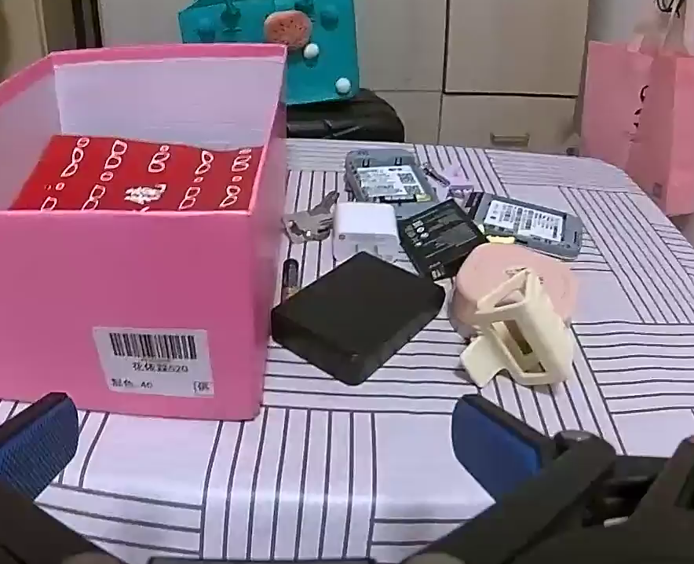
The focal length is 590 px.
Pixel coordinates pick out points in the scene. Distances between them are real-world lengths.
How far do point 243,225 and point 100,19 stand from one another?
3.385ft

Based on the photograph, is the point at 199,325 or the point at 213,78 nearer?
the point at 199,325

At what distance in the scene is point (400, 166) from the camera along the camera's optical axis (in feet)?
1.569

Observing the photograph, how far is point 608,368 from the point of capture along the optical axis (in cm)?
31.3

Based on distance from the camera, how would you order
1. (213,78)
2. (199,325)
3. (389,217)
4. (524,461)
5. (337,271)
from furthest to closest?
(213,78) → (389,217) → (337,271) → (199,325) → (524,461)

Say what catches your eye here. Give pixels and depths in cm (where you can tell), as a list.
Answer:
- white charger (365,233): 37.8 cm
- black square case (357,316): 31.1 cm
- red patterned box (141,174): 42.5 cm
- striped table (330,469): 25.0 cm
- pink storage box (63,288): 21.6 cm
- pink round case (506,280)

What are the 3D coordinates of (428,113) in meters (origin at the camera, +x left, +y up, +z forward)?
(-0.183, 0.362, 1.236)

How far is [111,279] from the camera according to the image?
0.214 meters

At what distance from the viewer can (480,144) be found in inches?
51.11

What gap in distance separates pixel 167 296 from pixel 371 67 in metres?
1.043

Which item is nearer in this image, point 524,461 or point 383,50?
point 524,461

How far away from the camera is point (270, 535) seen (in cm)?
23.3

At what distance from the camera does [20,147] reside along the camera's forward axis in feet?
1.280

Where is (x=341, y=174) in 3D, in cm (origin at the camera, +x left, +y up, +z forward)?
(0.3, 9.2, 49.9)

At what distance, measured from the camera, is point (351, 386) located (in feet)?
0.965

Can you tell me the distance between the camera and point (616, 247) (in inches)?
16.95

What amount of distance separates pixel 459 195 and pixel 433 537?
30.0cm

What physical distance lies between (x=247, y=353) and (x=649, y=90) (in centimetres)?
94.4
